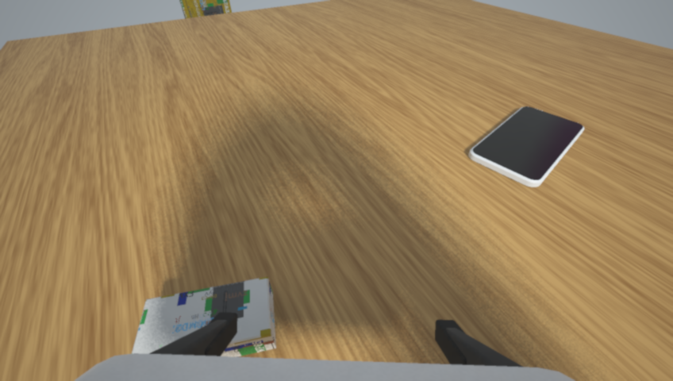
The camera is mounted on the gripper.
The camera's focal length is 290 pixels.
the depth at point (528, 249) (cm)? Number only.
22.1
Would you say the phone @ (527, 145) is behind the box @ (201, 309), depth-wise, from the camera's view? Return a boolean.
True
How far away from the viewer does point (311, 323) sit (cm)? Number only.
18.2
